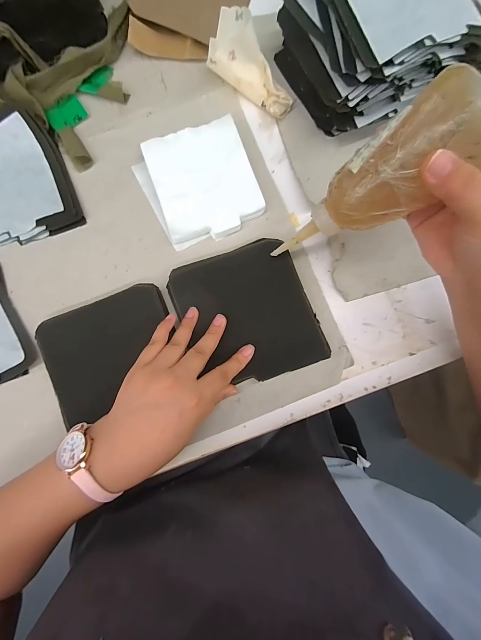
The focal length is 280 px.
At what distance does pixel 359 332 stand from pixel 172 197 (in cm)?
25.0

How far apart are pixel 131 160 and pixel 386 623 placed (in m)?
0.44

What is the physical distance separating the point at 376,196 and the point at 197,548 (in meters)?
0.29

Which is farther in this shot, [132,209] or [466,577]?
[132,209]

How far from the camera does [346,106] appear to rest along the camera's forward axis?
0.28m

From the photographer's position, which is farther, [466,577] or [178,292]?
[178,292]

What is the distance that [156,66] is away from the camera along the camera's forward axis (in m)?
0.33

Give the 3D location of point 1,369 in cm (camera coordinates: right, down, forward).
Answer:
(-24.7, 5.1, 29.0)

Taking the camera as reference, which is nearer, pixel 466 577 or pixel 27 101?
pixel 466 577

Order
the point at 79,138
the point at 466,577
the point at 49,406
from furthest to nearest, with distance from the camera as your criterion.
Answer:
the point at 79,138 > the point at 49,406 > the point at 466,577

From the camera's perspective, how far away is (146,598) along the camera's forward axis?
18.2 cm

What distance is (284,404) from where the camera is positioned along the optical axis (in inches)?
11.53

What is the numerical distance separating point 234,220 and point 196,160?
7.9cm

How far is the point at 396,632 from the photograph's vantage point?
0.14 metres

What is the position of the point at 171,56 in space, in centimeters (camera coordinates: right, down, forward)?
(-8.1, -31.1, 33.0)

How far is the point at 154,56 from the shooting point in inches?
12.99

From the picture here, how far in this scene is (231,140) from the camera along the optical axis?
12.06 inches

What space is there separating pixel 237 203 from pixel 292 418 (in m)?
0.24

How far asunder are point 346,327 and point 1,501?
0.35 m

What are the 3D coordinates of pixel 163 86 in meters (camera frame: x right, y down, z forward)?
(-0.091, -0.278, 0.332)

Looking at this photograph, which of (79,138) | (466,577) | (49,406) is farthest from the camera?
(79,138)

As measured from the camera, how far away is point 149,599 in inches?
7.13

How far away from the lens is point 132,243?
31.2 centimetres
